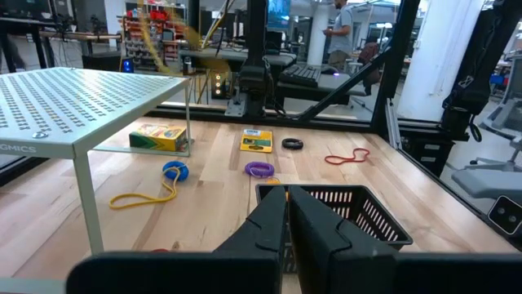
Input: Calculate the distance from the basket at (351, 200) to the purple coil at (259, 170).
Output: The distance is about 18.4 centimeters.
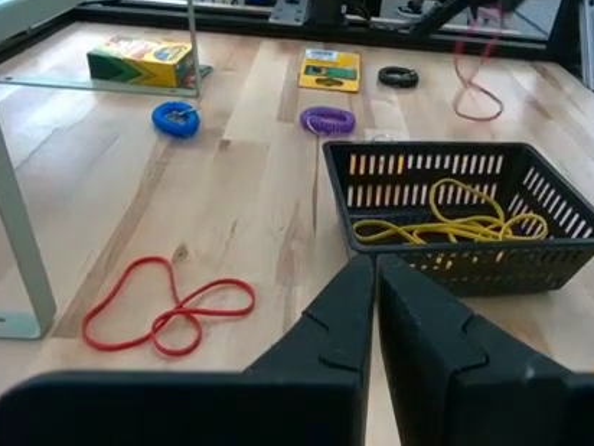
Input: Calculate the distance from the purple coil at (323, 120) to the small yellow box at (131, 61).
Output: The distance is about 22.4 centimeters.
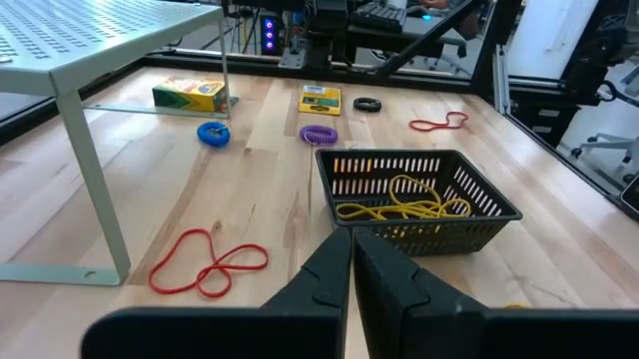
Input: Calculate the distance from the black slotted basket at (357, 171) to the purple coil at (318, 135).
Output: The distance is about 14.7 centimeters.
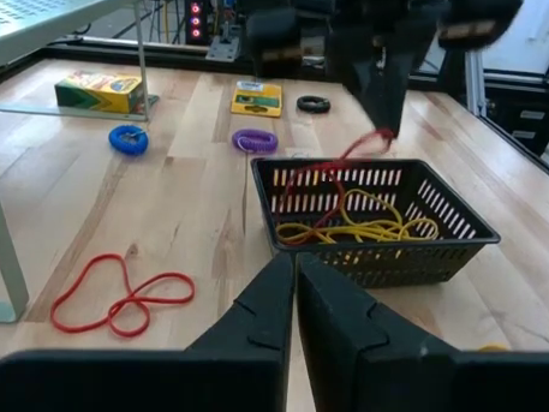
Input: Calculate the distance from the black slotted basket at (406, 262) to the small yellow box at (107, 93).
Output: The distance is about 42.1 centimeters.
